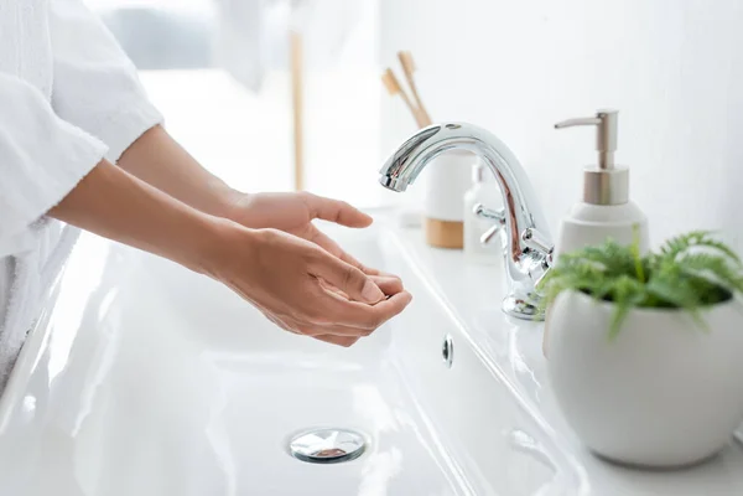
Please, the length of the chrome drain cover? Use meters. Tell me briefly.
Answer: About 0.07 meters.
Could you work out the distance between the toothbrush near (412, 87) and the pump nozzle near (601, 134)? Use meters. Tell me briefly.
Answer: About 0.55 meters apart.
